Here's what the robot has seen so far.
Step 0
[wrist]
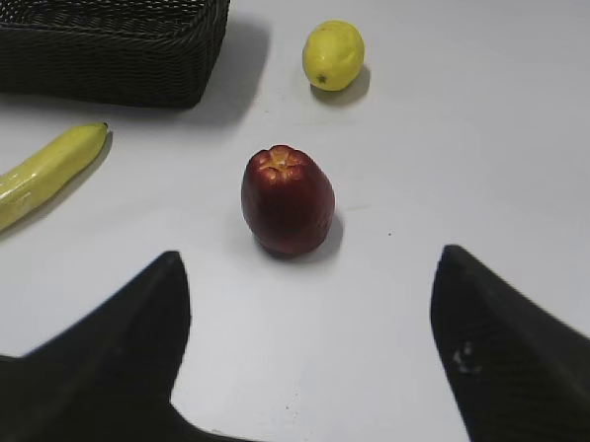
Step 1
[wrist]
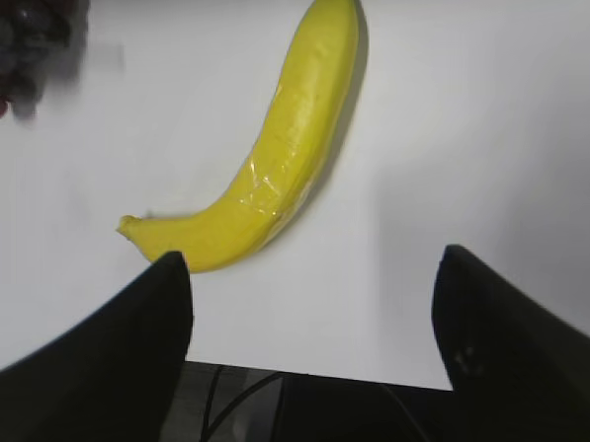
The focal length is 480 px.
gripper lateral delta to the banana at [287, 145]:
0.4 in left
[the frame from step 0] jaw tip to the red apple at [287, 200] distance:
8.7 in
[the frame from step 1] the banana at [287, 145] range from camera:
9.2 in
